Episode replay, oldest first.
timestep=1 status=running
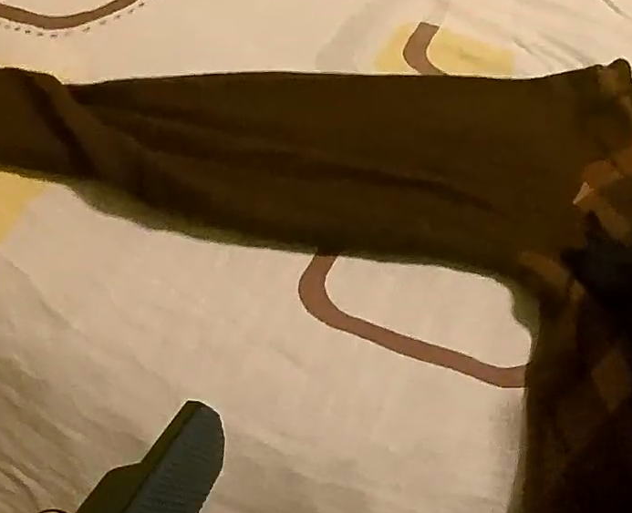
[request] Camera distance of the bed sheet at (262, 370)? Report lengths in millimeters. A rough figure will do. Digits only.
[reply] 194
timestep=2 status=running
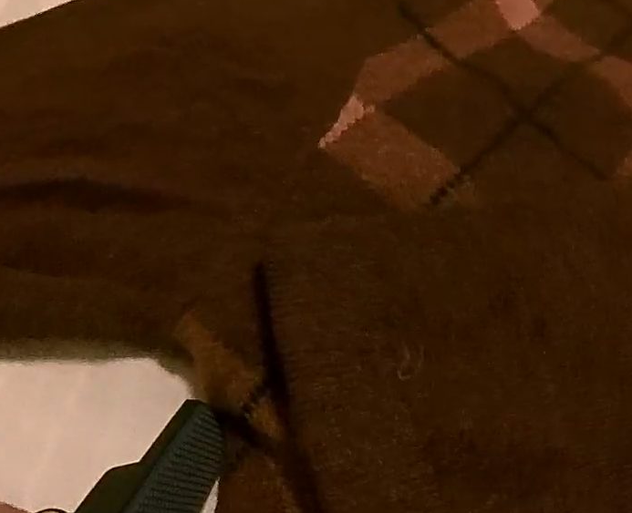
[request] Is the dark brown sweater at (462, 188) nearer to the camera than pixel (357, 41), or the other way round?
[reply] dark brown sweater at (462, 188)
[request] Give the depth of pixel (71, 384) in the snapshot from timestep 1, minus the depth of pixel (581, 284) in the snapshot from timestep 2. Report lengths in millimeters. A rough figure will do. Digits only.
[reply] 87
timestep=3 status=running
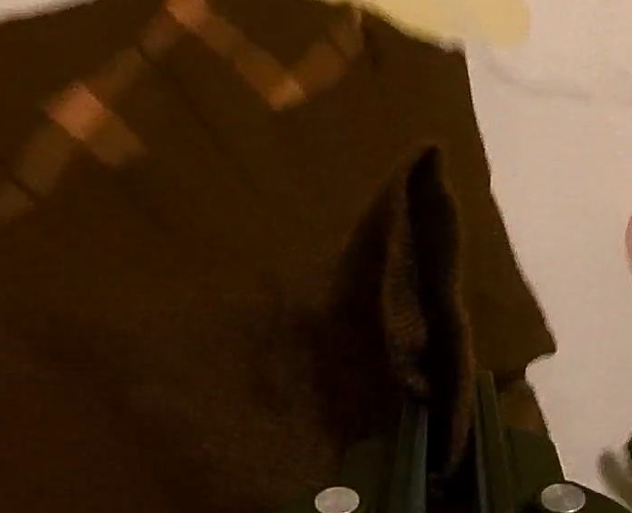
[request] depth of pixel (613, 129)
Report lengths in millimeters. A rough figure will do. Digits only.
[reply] 285
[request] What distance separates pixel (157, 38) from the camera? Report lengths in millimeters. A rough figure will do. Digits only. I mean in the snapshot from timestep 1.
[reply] 329
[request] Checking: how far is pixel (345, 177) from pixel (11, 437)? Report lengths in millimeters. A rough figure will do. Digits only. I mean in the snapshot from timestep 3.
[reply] 156
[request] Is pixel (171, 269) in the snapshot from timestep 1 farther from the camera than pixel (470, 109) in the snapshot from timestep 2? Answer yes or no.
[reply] Yes.
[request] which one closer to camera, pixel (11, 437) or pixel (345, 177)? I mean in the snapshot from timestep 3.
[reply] pixel (11, 437)
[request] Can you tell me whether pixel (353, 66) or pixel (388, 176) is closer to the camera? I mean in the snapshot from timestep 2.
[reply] pixel (388, 176)
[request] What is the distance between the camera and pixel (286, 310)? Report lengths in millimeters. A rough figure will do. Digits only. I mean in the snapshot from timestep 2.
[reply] 103
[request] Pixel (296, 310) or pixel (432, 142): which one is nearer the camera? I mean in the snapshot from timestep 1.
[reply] pixel (296, 310)
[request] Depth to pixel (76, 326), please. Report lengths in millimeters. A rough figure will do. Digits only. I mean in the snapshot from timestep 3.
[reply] 170
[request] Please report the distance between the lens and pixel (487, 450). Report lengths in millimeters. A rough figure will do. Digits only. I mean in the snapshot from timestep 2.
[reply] 87
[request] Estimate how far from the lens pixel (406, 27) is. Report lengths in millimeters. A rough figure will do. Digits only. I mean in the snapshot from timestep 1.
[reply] 351
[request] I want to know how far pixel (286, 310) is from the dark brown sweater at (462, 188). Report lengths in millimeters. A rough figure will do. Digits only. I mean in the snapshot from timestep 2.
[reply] 48
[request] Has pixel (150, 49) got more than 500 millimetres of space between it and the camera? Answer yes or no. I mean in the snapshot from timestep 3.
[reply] No.
